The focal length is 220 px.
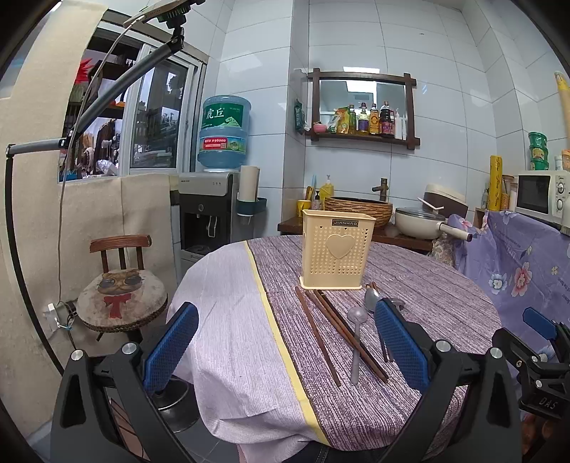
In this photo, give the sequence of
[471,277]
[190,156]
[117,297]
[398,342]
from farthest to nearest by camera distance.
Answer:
1. [190,156]
2. [471,277]
3. [117,297]
4. [398,342]

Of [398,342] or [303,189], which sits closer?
[398,342]

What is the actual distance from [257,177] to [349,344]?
0.843 m

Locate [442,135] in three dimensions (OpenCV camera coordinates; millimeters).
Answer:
(1051, -695, 1060)

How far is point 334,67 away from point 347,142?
1.985ft

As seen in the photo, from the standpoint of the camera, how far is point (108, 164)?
0.696 meters

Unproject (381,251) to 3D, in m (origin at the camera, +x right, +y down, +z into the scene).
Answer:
(0.333, 0.042, 0.714)

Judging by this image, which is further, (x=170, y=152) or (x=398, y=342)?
(x=170, y=152)

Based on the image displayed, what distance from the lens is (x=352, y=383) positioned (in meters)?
0.202

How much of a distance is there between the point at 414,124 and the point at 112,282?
1.780 metres

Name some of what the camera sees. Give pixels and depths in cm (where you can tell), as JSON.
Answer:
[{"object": "cat cushion", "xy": [121, 296], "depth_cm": 48.3}, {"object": "water dispenser", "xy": [210, 210]}, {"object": "cream perforated utensil holder", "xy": [337, 248], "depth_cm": 40.9}, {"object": "chopsticks", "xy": [316, 333], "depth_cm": 29.4}, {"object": "round table", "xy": [228, 321], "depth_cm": 31.2}]

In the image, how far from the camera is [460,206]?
94.0 cm

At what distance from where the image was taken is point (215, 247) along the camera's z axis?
1.029 meters

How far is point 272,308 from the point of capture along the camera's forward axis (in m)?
0.359

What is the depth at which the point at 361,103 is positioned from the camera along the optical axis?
47.28 inches

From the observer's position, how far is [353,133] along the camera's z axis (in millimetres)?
1210

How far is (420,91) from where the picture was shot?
102.8cm

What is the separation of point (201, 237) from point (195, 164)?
0.437 metres
